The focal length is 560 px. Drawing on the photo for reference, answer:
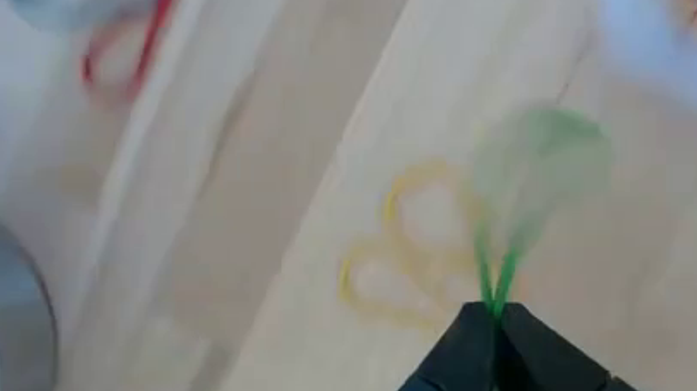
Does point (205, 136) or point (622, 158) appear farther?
point (205, 136)

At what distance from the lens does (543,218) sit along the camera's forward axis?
0.721ft

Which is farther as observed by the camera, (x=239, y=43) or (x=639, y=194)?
(x=239, y=43)

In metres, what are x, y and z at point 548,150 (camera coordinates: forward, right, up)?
(0.219, 0.081, 0.019)

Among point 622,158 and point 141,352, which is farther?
point 141,352

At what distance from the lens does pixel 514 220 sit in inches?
8.78

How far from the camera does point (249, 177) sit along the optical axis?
10.08 inches

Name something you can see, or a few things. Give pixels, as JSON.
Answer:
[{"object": "yellow band", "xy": [406, 244]}]

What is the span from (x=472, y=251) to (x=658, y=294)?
0.252 ft

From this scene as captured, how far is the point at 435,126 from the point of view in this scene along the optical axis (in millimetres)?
232

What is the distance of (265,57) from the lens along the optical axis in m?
0.253

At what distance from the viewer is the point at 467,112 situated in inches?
8.99

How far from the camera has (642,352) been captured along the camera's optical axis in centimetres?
20.9

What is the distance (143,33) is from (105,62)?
0.023m

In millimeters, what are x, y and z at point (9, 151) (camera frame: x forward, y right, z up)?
(291, -161, 20)

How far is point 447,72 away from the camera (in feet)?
0.756

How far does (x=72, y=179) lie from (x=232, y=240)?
0.279ft

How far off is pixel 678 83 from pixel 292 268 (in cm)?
17.7
